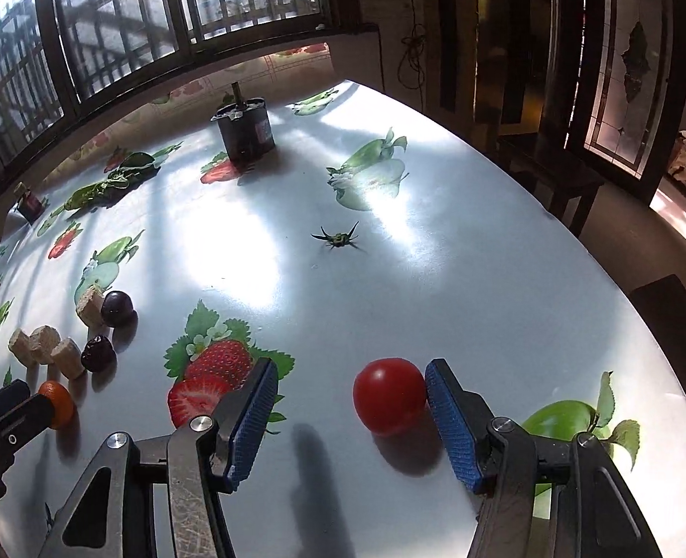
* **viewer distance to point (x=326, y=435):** 120 mm
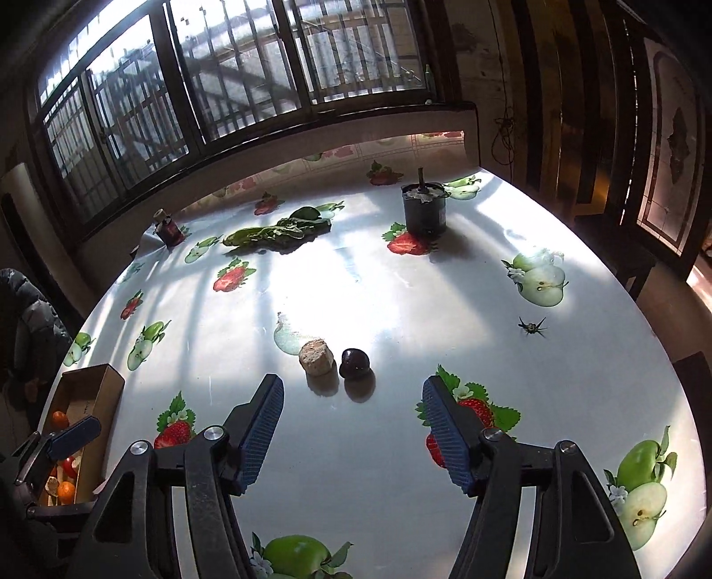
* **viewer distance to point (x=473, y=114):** 948 mm
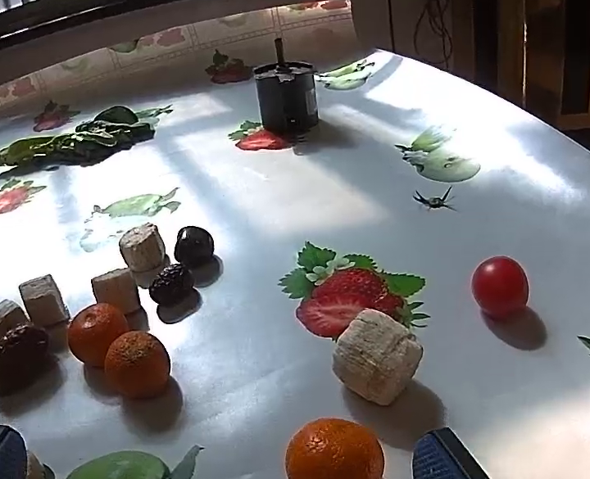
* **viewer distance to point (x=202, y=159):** 452 mm
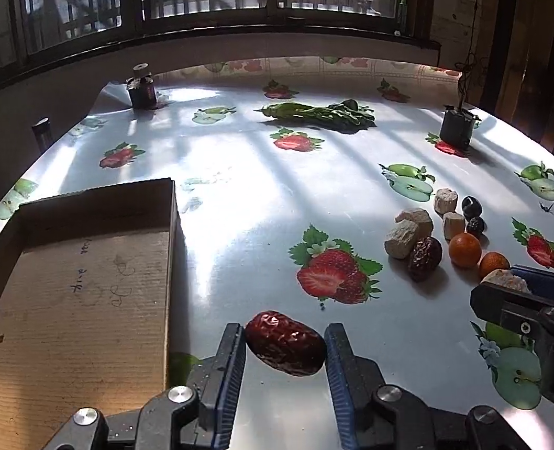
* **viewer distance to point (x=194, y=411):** 71 mm
